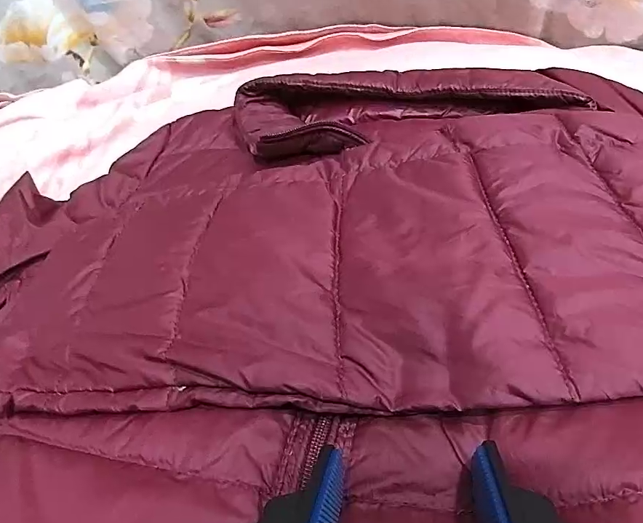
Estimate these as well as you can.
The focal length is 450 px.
viewer distance to the point at <409, 156>: 212 millimeters
the point at <509, 350> depth value: 121 millimeters
the point at <433, 246> camera depth: 160 millimeters
depth to the point at <575, 205>: 157 millimeters
the point at <632, 113> camera distance: 230 millimeters
